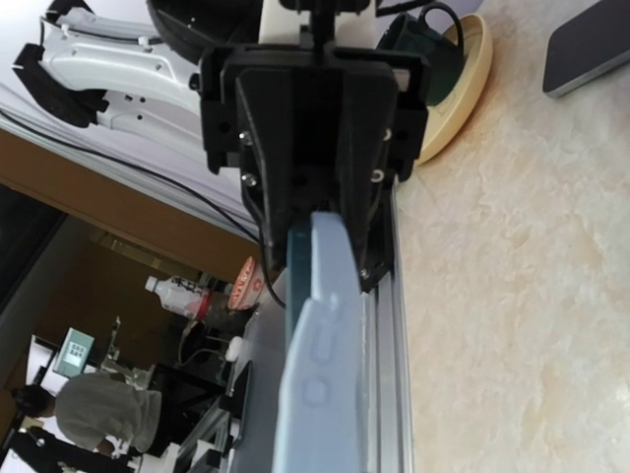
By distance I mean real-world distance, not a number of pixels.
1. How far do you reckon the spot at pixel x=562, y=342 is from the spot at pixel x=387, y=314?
Just about 9.2 in.
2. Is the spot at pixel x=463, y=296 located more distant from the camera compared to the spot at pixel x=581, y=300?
yes
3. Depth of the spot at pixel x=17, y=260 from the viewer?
Roughly 199.6 in.
